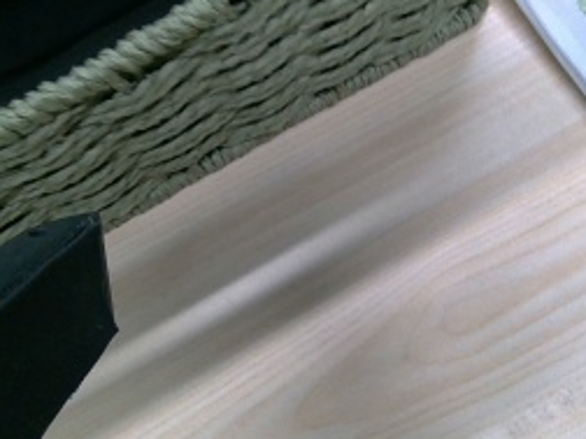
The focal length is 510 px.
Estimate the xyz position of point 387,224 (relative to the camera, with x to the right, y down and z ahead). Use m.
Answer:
(0.031, 0.002, 0.162)

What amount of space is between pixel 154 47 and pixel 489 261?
11.4cm

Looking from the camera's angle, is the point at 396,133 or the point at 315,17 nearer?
the point at 315,17

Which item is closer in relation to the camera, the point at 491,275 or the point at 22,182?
the point at 22,182

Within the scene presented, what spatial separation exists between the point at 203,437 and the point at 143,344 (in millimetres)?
35

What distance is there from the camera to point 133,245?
17.2 cm

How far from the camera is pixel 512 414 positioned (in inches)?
5.60

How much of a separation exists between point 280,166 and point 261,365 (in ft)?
0.22

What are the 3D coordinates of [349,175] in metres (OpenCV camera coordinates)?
(0.019, -0.015, 0.169)

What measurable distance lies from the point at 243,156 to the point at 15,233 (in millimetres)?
73

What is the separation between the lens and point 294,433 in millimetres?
149

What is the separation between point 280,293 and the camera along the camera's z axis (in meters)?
0.16

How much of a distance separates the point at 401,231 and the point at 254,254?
48 mm

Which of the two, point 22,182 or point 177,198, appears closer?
point 22,182

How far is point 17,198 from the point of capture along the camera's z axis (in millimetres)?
131

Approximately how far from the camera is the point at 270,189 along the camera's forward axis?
0.17 m

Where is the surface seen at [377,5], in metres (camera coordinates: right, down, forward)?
(0.023, -0.058, 0.136)

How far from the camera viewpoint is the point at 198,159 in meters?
0.16

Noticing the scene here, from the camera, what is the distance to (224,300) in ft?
0.53

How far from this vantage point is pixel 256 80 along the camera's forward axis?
0.457ft

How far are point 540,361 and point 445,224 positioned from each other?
5.0cm
